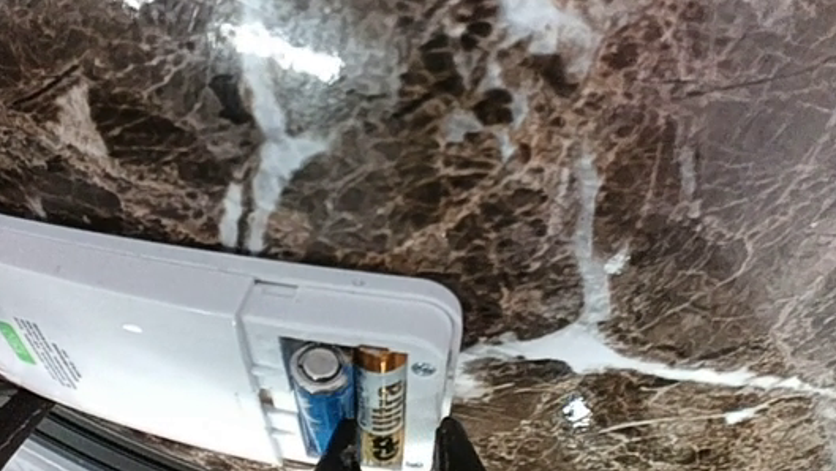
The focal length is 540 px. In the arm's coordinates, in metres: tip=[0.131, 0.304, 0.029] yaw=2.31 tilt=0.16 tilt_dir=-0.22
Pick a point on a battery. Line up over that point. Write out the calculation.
Battery: pixel (381, 369)
Spot straight below the gripper: (409, 371)
Offset right in the image ≈ -0.003 m
Offset up in the image ≈ 0.020 m
Image right, in the arm's axes = (cos(yaw), sin(yaw)) = (cos(2.31), sin(2.31)) = (-0.674, 0.739)
Image up, in the arm's axes = (-sin(yaw), cos(yaw)) = (-0.739, -0.674)
Move = offset right × image right + offset up × image up = -0.003 × (-0.674, 0.739) + 0.020 × (-0.739, -0.674) = (-0.013, -0.016) m
New position = tip + move = (0.131, 0.304) + (-0.013, -0.016) = (0.118, 0.288) m
Length of the move = √((-0.013)² + (-0.016)²) = 0.021 m
Lined up already (within 0.02 m)? 0.021 ≥ 0.02, so no
